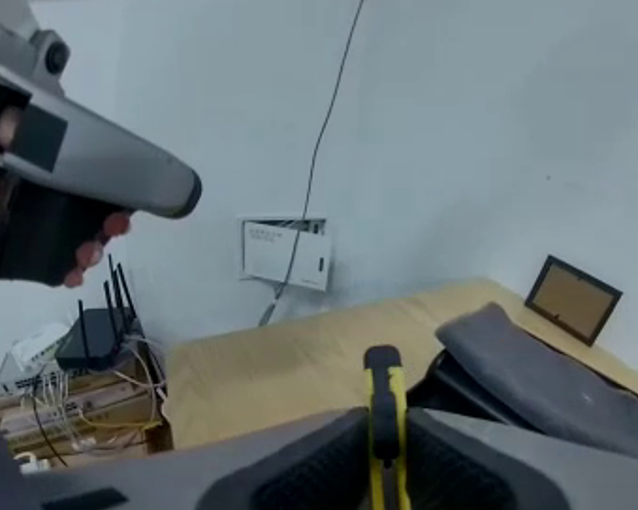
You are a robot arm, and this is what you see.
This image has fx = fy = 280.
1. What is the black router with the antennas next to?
The router is next to the table with the tan surface, on its left side.
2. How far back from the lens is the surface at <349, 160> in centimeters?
approx. 94.1 centimeters
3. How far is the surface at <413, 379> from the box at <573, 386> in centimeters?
approx. 16.8 centimeters
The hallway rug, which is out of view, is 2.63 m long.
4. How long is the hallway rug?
2.63 m
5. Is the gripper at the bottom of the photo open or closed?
It looks closed
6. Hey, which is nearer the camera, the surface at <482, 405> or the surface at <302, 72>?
the surface at <482, 405>
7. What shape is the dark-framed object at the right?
The dark-framed object is rectangular.
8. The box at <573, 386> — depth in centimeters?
approx. 17.1 centimeters
